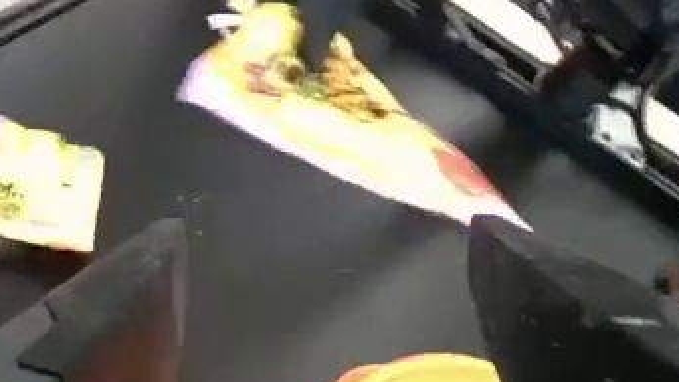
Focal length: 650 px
Do I correct left or right to get aligned with the packet near (x=24, y=191)?

left

Measured only along the gripper's pointing direction, how far away from the fingertips is the packet near (x=24, y=191)? I need it in millimetres. Roughly is fine.

209

